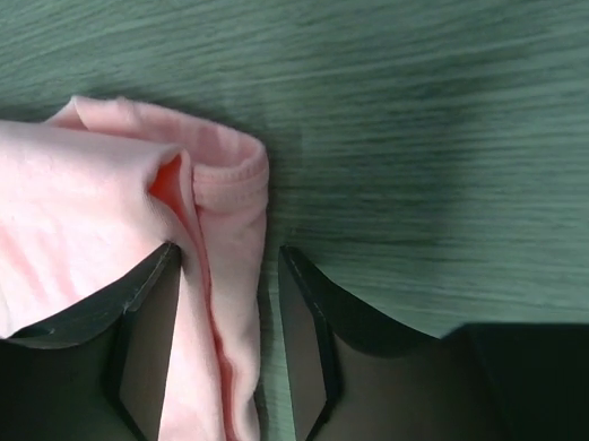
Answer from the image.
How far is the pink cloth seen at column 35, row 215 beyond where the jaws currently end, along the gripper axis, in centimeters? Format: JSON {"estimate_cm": 2.7}
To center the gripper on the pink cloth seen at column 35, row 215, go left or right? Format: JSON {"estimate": "left"}
